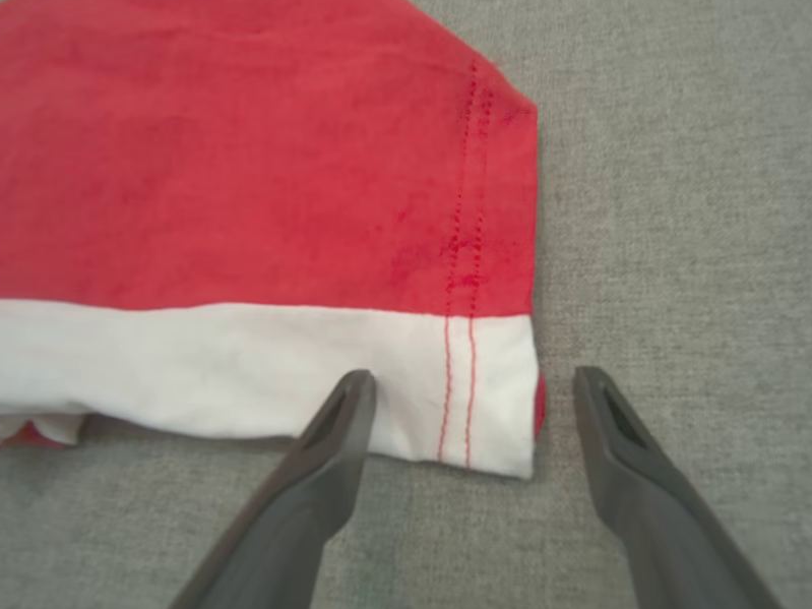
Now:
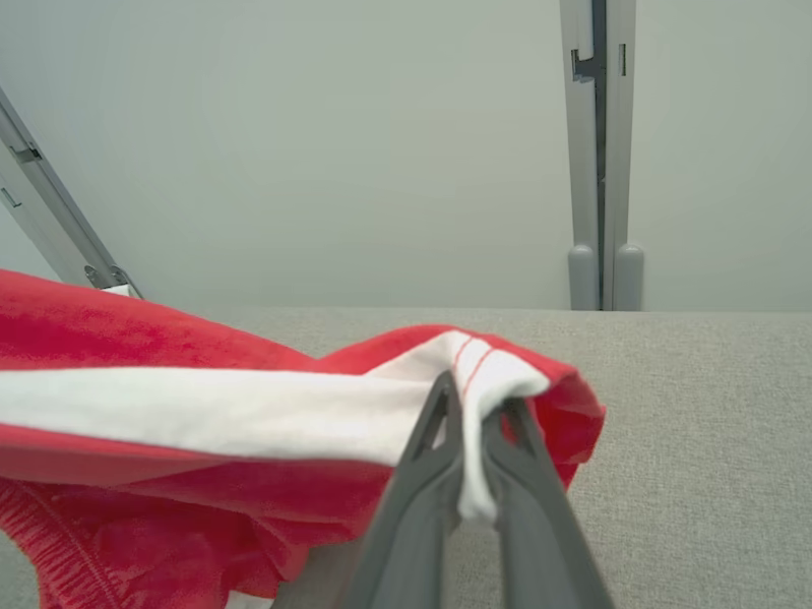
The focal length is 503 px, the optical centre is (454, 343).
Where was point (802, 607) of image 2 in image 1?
out of view
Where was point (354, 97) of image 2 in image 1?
out of view
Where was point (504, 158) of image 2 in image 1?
out of view
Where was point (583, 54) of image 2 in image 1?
out of view
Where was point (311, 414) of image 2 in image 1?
moved
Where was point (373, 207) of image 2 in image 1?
out of view
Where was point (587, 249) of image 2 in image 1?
out of view
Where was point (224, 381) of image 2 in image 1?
moved
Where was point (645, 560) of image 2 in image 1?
[709, 95]
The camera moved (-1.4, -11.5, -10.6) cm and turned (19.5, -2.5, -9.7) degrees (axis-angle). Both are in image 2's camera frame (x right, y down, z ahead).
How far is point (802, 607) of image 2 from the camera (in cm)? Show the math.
Match in image 1: out of view, so can't triangulate
Estimated depth: about 22.2 cm
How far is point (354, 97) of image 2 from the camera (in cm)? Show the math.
Match in image 1: out of view, so can't triangulate
Estimated depth: about 70.4 cm
